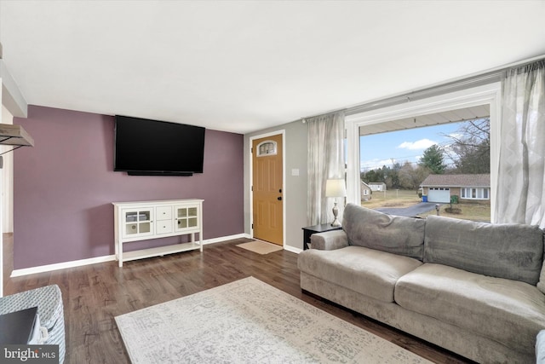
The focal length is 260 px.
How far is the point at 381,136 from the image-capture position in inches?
140

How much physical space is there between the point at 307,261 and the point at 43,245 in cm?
359

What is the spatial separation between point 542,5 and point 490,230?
1.63 metres

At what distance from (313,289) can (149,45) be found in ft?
8.76

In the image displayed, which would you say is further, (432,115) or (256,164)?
(256,164)

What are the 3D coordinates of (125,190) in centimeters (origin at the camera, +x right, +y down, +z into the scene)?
(-237, 14, 415)

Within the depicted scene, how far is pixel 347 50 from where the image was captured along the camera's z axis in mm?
2080

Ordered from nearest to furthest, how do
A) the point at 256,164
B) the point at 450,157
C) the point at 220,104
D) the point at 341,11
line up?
the point at 341,11, the point at 450,157, the point at 220,104, the point at 256,164

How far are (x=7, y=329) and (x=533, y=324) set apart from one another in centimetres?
253

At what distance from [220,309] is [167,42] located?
2352 mm

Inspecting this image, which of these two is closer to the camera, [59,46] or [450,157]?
[59,46]

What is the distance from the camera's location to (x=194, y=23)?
1.72 meters

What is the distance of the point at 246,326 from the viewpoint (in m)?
2.18

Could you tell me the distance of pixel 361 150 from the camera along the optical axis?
3.75 meters

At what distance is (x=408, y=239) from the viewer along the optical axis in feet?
8.66

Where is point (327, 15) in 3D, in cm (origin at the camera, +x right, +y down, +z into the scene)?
(35, -106, 165)

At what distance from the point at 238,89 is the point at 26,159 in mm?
3016

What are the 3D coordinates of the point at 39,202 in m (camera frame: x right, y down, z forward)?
(-3.15, 0.28, 3.49)

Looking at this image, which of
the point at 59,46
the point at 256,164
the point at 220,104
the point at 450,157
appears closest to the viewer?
the point at 59,46

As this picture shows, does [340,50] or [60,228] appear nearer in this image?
[340,50]

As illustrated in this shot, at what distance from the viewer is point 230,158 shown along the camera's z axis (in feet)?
17.7

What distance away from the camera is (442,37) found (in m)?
1.88

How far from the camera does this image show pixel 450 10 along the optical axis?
1.61 m
